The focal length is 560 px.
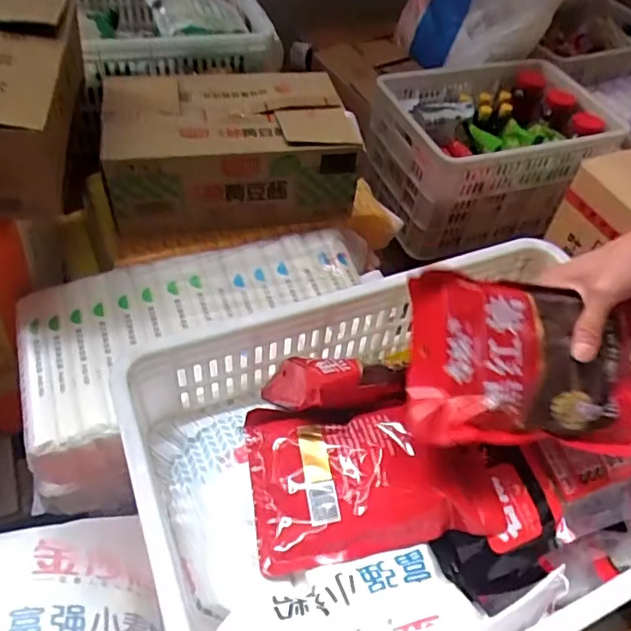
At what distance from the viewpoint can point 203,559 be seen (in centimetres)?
49.1

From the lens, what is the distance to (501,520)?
1.697ft

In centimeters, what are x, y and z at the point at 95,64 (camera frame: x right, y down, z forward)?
(-37.4, -42.7, 94.9)

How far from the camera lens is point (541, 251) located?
2.239 feet

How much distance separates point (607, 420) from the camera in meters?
0.50

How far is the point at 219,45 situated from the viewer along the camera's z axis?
1015mm

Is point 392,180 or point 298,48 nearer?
point 392,180

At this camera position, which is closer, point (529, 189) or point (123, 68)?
point (123, 68)

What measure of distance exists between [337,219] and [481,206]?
0.58 meters

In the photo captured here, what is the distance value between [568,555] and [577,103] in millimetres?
1305

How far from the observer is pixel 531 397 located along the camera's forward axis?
482 millimetres

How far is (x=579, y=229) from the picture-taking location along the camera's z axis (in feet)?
2.75

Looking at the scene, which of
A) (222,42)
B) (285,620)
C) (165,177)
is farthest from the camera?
(222,42)

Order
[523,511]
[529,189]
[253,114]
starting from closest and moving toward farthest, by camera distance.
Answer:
[523,511] < [253,114] < [529,189]

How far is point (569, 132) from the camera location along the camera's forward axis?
1497 millimetres

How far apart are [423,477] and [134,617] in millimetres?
304

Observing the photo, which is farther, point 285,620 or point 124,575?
point 124,575

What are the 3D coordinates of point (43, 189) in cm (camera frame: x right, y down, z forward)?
(-33.1, -15.3, 67.8)

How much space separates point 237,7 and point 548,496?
110.4 centimetres

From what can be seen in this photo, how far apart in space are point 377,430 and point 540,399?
153 millimetres

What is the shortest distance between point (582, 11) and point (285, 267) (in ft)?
5.95

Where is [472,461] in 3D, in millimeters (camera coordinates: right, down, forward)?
(153, 143, 544)

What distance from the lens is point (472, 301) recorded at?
494 mm
